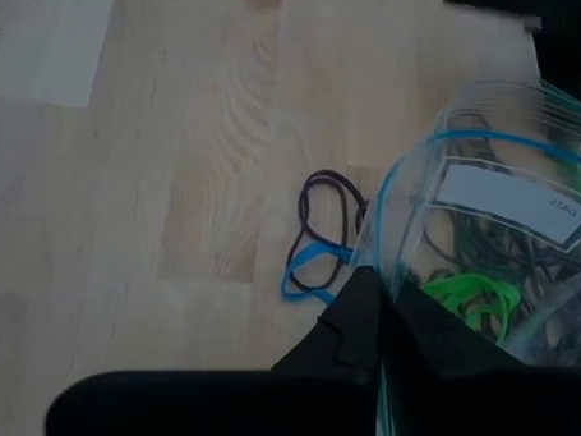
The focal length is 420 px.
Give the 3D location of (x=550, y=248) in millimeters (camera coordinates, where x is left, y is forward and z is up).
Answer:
(-150, 224, -18)

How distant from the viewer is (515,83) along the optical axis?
0.259 meters

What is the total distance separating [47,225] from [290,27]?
0.530 ft

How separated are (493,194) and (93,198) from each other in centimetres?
20.9

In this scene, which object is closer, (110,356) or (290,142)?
(110,356)

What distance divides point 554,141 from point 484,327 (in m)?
0.134

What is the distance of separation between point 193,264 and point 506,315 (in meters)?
0.161

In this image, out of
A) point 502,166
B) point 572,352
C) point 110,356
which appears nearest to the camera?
point 110,356

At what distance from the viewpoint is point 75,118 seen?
205 millimetres

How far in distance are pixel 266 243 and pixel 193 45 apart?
0.372ft

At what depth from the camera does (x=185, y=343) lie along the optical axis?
186mm

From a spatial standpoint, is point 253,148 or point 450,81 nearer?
point 253,148

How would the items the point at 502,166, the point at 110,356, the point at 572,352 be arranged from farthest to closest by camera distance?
the point at 502,166, the point at 572,352, the point at 110,356

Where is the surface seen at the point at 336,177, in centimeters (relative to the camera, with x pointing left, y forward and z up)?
(-2.5, 21.9, 2.2)

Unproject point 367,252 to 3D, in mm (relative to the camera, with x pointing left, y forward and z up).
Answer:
(-40, 210, -18)

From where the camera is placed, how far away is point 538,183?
9.37 inches

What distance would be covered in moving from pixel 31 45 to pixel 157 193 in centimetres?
9.5

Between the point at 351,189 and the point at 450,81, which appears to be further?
the point at 450,81

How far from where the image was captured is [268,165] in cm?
21.5

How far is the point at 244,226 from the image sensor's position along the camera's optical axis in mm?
204

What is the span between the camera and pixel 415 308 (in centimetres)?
7.7

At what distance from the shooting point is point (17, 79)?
20.6 centimetres

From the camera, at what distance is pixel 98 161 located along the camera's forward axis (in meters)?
0.202
